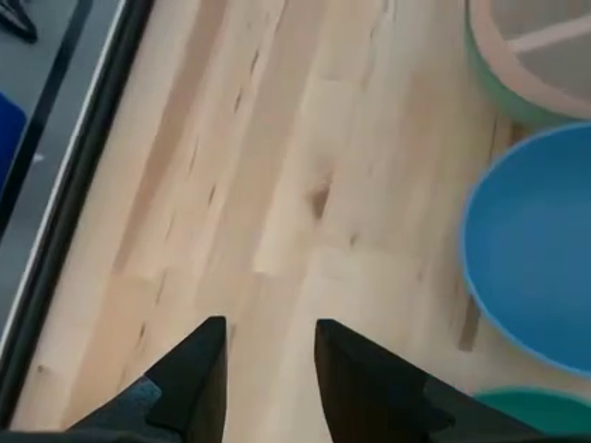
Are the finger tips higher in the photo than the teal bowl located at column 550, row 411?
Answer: yes
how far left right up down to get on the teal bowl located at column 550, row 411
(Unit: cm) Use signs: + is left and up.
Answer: -17.1, -11.4
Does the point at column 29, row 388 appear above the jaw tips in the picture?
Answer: no
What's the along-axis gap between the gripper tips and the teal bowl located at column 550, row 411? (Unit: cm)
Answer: 11.8
